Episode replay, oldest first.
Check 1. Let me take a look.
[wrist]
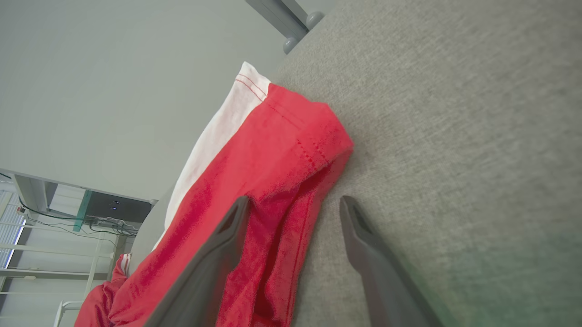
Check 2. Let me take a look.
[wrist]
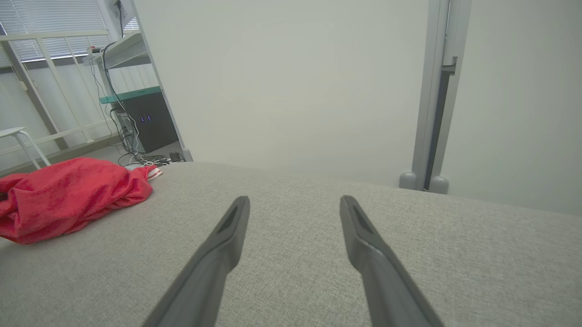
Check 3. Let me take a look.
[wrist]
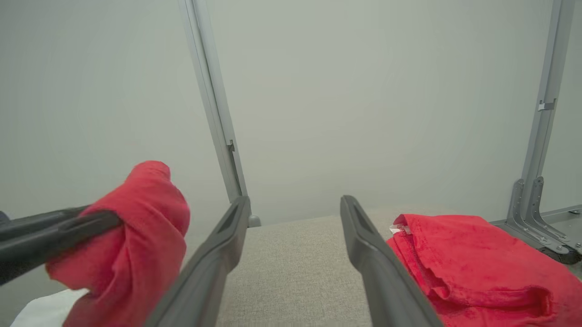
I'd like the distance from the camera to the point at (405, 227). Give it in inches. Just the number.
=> 12.0
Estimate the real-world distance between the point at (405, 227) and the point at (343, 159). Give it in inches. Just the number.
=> 16.6
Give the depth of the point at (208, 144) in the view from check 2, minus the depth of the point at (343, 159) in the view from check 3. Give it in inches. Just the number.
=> 9.7
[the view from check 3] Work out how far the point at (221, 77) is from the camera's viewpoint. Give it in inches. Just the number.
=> 24.4
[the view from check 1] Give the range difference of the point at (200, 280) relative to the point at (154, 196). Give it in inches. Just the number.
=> -37.2
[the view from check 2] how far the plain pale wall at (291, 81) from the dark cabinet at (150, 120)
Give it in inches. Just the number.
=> 62.1
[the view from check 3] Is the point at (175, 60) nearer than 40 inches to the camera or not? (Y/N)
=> Y
